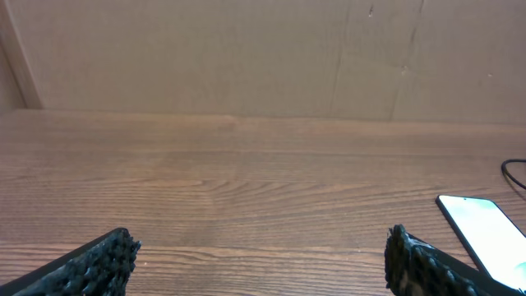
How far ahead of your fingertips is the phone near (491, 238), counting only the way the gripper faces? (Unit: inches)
6.5 in.
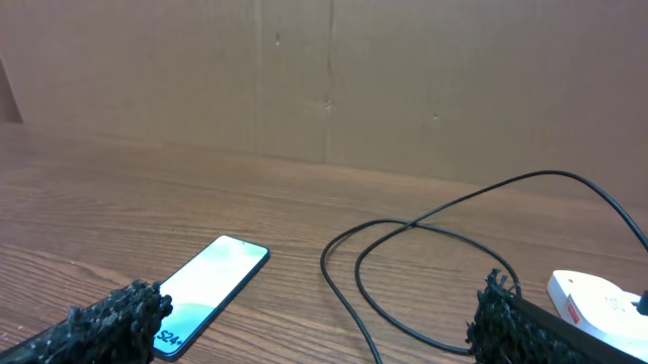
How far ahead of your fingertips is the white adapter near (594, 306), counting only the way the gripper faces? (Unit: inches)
5.2 in.
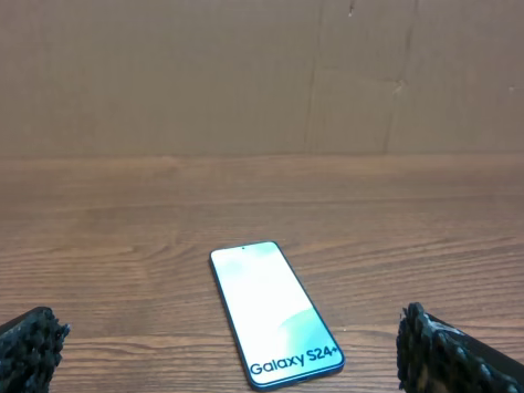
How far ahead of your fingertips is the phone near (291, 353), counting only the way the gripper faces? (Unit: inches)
4.8 in.
